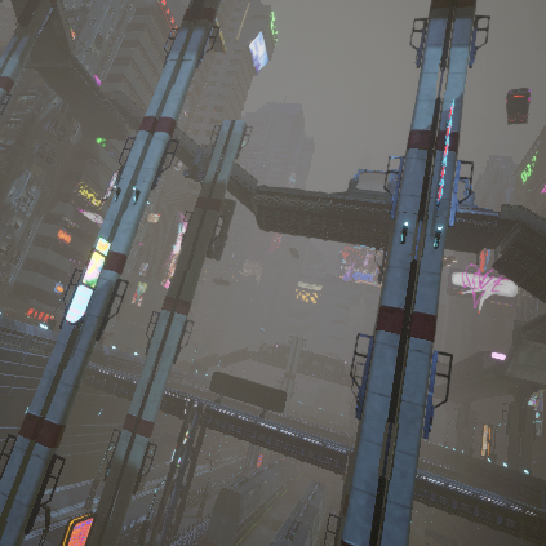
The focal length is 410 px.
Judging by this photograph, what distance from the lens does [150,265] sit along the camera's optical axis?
72.5 metres

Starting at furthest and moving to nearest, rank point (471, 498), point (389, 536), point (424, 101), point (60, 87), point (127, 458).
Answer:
point (60, 87)
point (471, 498)
point (127, 458)
point (424, 101)
point (389, 536)

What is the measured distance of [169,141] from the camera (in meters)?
23.9

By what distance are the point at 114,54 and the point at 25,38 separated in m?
26.2

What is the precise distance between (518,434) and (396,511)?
42.7m

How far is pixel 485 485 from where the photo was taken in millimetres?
46928

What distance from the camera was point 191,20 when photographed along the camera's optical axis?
2638 cm

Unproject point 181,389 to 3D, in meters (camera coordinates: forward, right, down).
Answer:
(66.02, -15.13, 18.39)

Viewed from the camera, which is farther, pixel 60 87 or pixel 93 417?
pixel 93 417

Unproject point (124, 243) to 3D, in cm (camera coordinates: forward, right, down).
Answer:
(2187, -832, -168)

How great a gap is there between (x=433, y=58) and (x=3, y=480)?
3012cm

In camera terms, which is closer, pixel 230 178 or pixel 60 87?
pixel 230 178

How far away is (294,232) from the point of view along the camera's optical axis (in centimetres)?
3685

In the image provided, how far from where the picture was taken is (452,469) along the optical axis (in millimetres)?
58978

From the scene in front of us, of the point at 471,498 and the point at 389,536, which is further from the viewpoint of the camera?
the point at 471,498

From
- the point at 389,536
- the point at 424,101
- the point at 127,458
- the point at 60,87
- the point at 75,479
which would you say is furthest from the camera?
the point at 75,479

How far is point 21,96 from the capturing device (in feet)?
148

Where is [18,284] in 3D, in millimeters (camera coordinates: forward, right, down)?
(44379, -29604, 1334)

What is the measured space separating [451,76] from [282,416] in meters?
53.0

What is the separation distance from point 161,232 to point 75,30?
36377 millimetres

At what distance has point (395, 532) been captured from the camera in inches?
638

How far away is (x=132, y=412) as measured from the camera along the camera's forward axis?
97.8 ft

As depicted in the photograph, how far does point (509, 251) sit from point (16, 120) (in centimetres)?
4911
